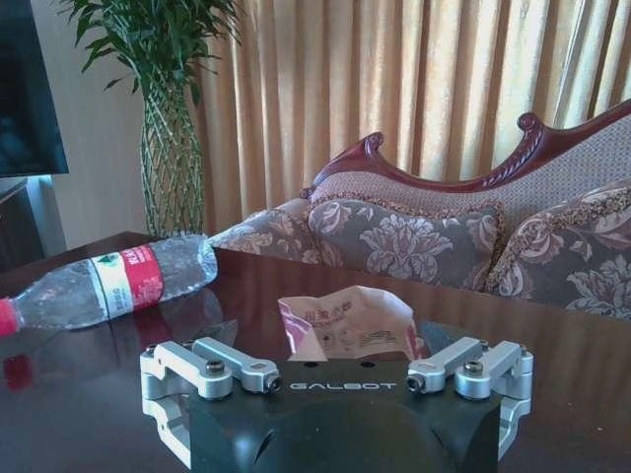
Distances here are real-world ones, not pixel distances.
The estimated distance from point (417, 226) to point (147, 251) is 112.1 cm.
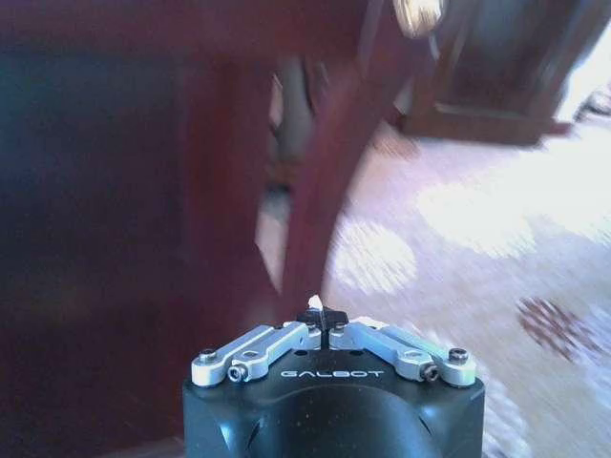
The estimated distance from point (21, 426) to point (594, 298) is 146.9 cm.
